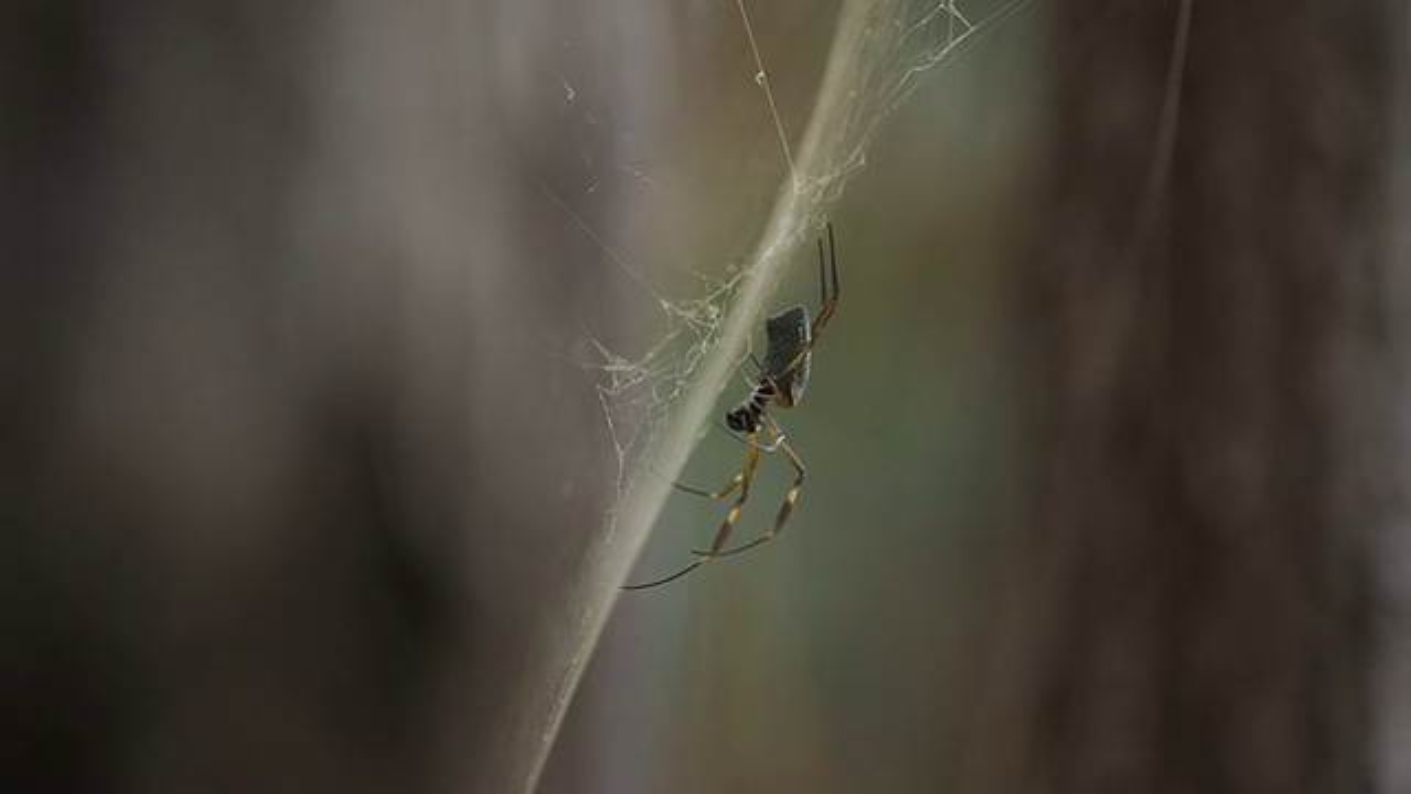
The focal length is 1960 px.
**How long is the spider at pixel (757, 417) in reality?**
About 0.072m, I think.

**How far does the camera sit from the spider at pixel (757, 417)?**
Looks like 0.364m.

